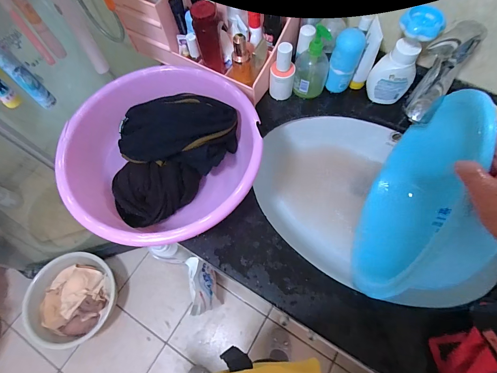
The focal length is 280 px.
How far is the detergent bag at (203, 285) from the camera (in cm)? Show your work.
Endpoints: (193, 256), (199, 315)
Real size ~ 22.3 cm
Size in pixels = sqrt((199 - 193)**2 + (315 - 256)**2) = 59 px
Depth = focal length * real size / size in pixels = 280 * 22.3 / 59 = 105.8 cm
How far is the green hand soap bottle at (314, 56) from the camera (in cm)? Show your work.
Endpoints: (317, 24), (310, 98)
Real size ~ 15.2 cm
Size in pixels = sqrt((317 - 310)**2 + (98 - 24)**2) = 74 px
Depth = focal length * real size / size in pixels = 280 * 15.2 / 74 = 57.5 cm
